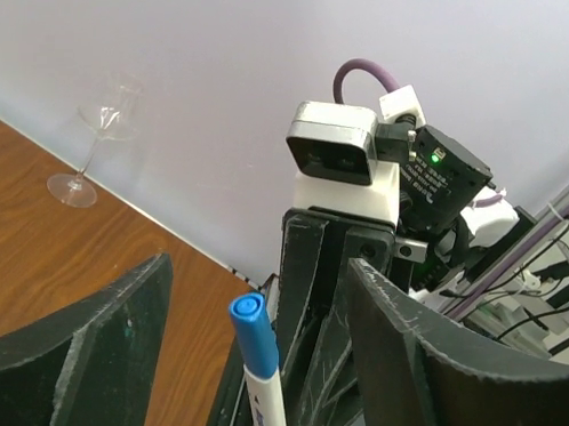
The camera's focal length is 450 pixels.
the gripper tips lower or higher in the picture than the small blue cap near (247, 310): higher
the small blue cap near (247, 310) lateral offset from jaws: left by 0.003 metres
